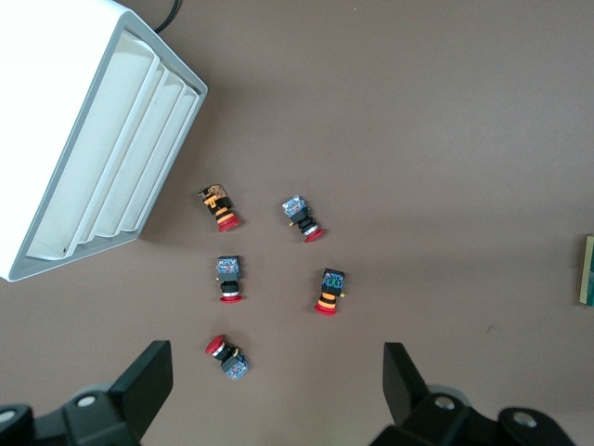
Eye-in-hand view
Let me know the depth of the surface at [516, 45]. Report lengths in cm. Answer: 59.2 centimeters
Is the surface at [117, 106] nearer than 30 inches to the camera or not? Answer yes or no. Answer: yes
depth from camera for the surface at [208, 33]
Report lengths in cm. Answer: 58.9 centimeters
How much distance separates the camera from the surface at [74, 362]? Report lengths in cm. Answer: 66.0 centimeters
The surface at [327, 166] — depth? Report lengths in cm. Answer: 61.6 centimeters
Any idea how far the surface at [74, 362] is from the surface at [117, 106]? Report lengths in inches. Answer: 20.5 inches
